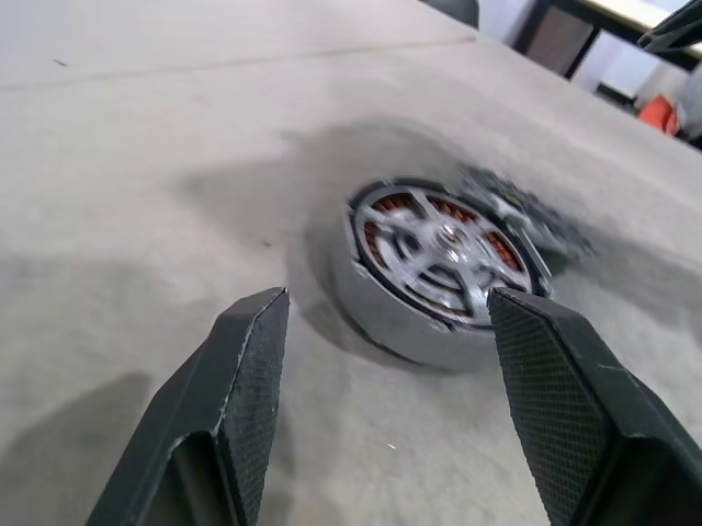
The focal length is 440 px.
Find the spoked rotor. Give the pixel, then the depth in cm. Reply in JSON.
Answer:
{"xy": [439, 244], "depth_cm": 17.9}

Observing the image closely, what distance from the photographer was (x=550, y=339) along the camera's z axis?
0.076 meters

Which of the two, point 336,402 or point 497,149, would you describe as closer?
point 336,402

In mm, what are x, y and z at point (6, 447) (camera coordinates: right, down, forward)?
(-86, 44, 106)

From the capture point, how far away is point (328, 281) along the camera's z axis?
7.03 inches

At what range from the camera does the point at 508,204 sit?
9.43 inches

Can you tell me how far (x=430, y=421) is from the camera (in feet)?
0.480

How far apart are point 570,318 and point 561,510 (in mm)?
32

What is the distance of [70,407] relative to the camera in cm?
11.6

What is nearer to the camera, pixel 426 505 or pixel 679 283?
pixel 426 505

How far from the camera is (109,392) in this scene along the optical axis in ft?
0.398

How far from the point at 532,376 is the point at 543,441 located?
12 millimetres

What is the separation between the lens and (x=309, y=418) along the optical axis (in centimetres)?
13.5

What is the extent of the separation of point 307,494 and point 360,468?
0.058ft

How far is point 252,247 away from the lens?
0.590 ft

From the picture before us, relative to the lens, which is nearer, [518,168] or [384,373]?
[384,373]

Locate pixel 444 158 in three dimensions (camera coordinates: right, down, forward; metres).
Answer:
(0.061, -0.073, 0.290)

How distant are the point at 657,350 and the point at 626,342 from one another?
0.74 inches
